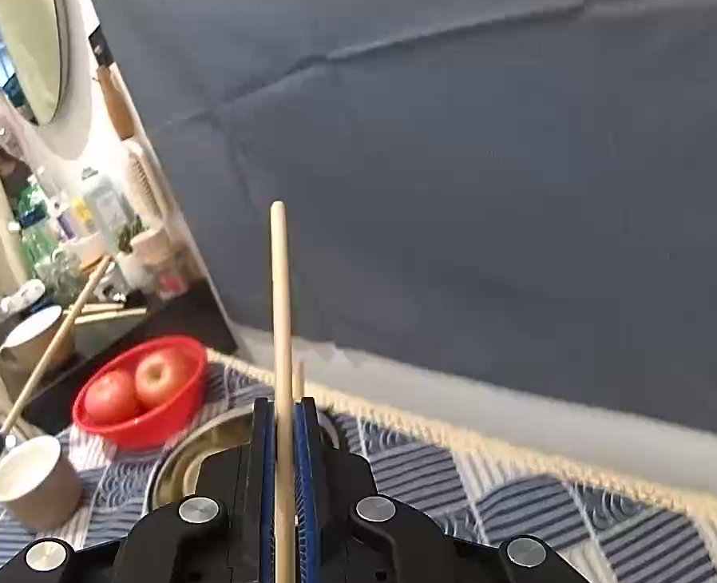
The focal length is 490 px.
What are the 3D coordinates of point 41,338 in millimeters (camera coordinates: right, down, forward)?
(-427, 65, 568)

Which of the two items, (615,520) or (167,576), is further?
(615,520)

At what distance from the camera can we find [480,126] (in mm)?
319

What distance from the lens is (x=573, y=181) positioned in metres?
0.297

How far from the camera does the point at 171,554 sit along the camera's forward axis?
0.213 ft

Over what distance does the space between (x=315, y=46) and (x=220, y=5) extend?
0.399ft

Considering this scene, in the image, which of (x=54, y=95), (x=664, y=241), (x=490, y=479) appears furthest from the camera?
(x=54, y=95)

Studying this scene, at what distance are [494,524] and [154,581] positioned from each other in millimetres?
324

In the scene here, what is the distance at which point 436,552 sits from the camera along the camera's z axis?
0.068 m

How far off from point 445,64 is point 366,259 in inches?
8.25

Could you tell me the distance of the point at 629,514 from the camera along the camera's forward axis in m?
0.291

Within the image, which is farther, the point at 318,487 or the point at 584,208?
the point at 584,208

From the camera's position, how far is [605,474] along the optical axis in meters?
0.329

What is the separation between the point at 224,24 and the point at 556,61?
0.308m

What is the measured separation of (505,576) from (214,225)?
61.3 centimetres

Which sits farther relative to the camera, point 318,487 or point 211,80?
point 211,80

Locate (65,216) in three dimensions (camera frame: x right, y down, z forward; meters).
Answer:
(-0.584, -0.154, 0.859)

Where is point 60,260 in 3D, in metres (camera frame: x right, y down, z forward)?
(-0.606, -0.065, 0.876)

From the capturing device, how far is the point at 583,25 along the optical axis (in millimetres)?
235

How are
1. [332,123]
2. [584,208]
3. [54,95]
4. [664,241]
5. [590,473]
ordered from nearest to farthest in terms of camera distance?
[664,241], [584,208], [590,473], [332,123], [54,95]

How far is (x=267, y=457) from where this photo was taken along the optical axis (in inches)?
3.86

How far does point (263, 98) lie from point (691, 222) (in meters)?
0.375

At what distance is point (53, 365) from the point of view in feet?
1.940
